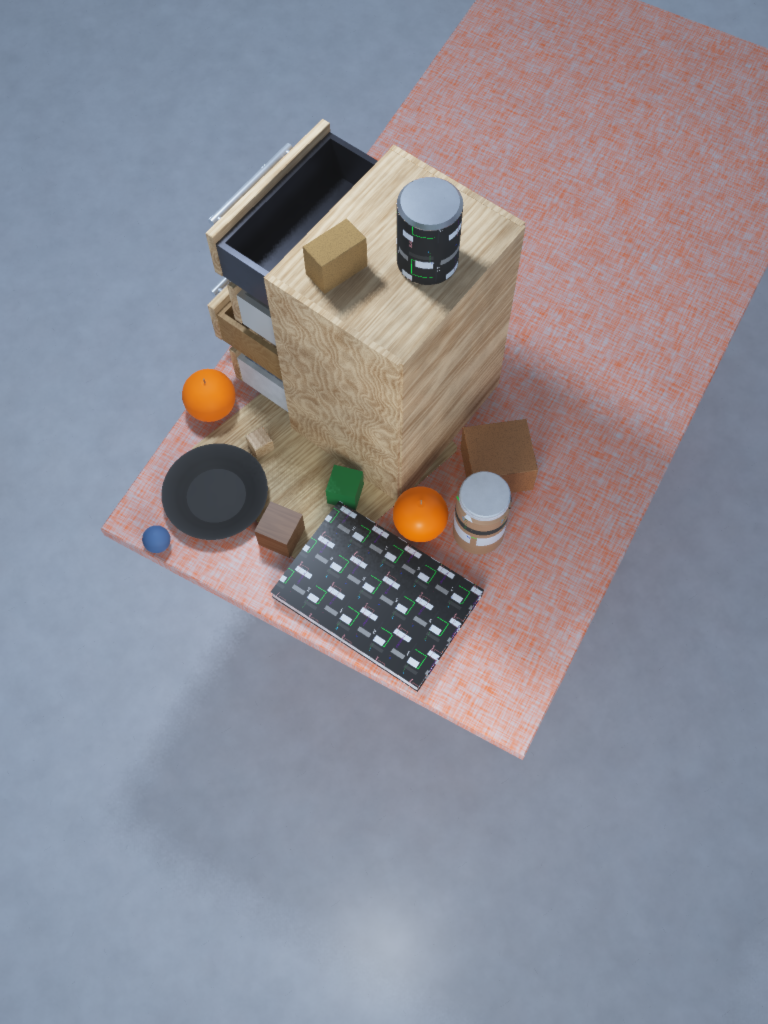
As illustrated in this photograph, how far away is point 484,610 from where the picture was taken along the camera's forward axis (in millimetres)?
1527

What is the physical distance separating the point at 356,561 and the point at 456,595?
148 millimetres

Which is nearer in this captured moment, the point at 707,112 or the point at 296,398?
the point at 296,398

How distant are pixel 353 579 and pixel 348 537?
0.064m

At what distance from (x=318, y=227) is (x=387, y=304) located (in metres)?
0.141

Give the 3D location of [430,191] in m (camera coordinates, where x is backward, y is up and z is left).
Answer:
(-1.212, 0.357, -0.052)

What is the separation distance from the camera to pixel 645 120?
1.884 metres

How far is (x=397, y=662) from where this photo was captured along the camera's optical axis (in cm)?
147.4

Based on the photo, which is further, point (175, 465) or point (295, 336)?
point (175, 465)

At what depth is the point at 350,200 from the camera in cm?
134.6

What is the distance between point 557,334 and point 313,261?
22.74 inches

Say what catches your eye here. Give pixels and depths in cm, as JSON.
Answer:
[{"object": "cube", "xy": [280, 529], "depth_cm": 152.3}, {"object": "can", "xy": [428, 230], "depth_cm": 119.6}]

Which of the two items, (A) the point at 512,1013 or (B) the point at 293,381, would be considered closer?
(B) the point at 293,381

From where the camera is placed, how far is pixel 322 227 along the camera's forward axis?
4.361ft

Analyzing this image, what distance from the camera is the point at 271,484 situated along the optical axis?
1608 mm

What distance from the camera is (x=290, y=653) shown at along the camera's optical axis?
2.192 m

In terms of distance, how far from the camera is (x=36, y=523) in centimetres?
231.3

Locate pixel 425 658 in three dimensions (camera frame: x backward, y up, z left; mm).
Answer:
(-1476, -199, -56)
